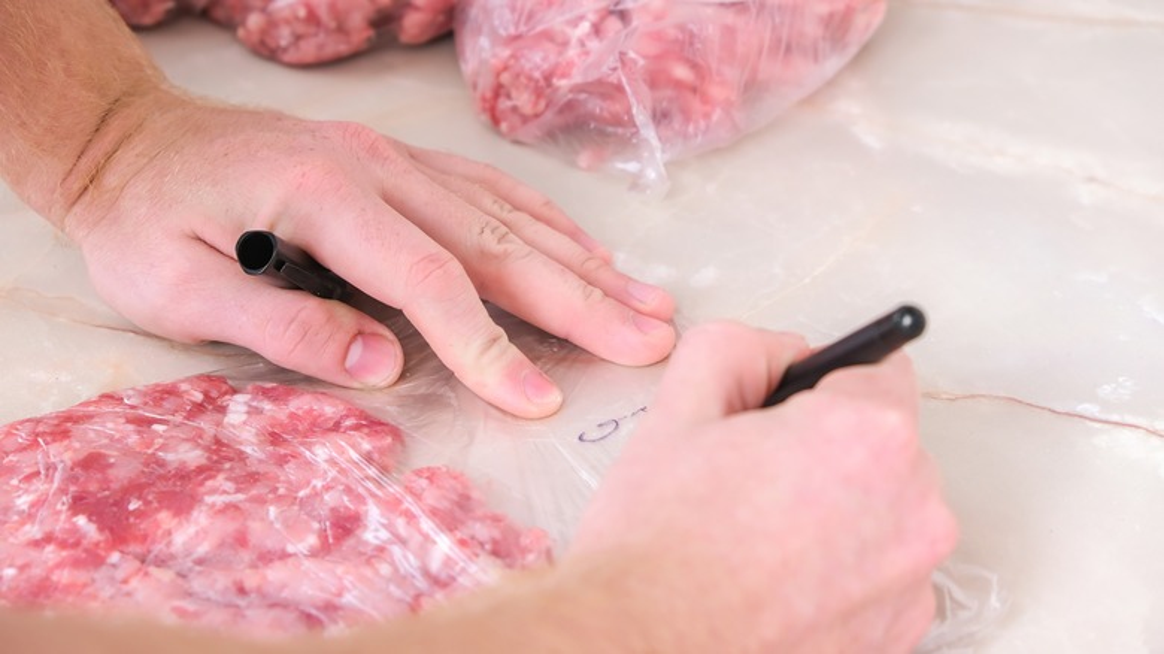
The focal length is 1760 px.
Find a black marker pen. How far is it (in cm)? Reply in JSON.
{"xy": [852, 351], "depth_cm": 51.6}
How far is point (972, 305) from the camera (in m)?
0.673
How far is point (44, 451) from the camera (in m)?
0.585
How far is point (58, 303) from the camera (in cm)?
69.0
